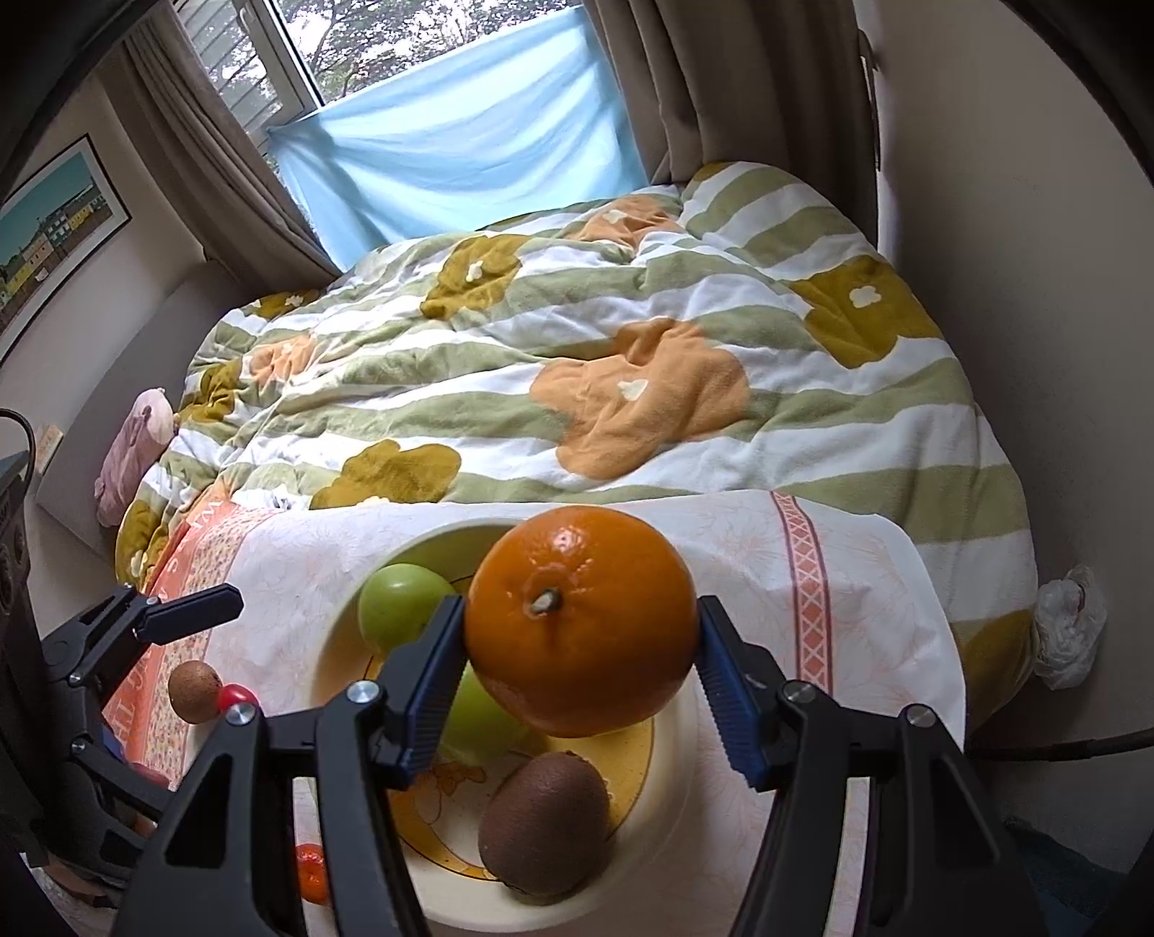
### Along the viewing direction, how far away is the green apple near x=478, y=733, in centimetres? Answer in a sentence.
The camera is separated from the green apple near x=478, y=733 by 14.8 cm.

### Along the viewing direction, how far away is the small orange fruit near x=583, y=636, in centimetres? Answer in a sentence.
The camera is separated from the small orange fruit near x=583, y=636 by 8.8 cm.

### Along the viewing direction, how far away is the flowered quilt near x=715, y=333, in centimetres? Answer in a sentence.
The camera is separated from the flowered quilt near x=715, y=333 by 52.6 cm.

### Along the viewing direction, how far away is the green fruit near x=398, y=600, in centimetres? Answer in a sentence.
The camera is separated from the green fruit near x=398, y=600 by 18.7 cm.

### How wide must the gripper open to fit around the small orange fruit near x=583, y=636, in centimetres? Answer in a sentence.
Edge to edge, the small orange fruit near x=583, y=636 spans 5.6 cm.

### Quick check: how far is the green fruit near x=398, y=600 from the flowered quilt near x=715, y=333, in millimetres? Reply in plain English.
Straight-line distance, the green fruit near x=398, y=600 to the flowered quilt near x=715, y=333: 496 mm.

